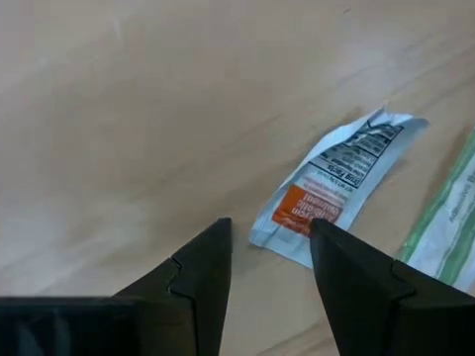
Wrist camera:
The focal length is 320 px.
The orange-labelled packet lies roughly 0.026 meters from the fingertips.
